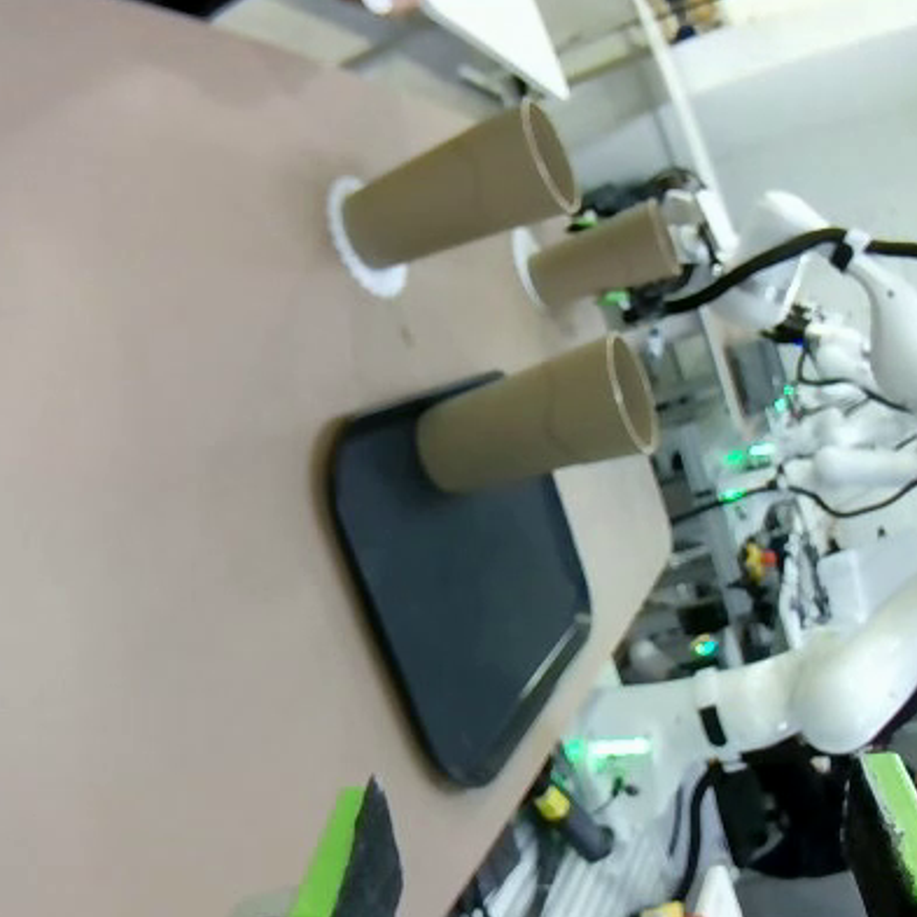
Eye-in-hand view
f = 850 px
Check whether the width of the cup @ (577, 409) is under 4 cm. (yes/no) no
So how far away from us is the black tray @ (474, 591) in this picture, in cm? 63.7 cm from the camera.
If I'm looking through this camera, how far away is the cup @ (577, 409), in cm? Looks like 55.6 cm.
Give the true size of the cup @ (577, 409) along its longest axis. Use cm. 17.2 cm end to end.
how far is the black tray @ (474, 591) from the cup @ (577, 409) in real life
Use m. 0.170 m
